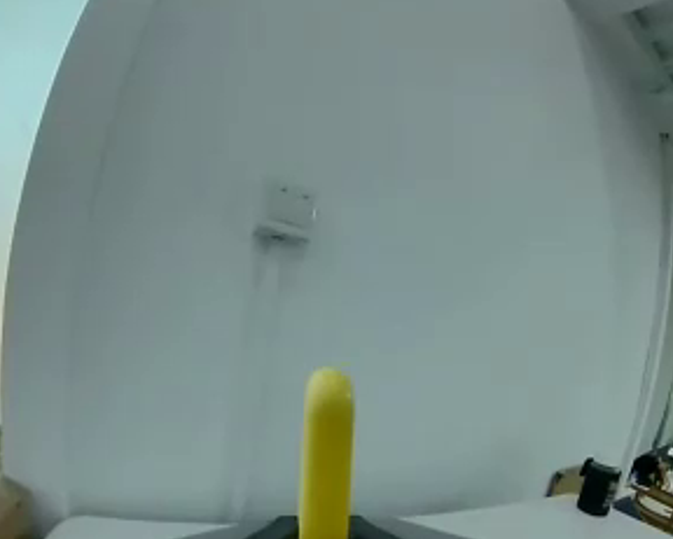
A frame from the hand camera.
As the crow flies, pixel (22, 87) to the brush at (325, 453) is 94.2 centimetres.
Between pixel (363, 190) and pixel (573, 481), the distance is 120.4 centimetres.
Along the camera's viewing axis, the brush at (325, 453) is 8.0 centimetres out.
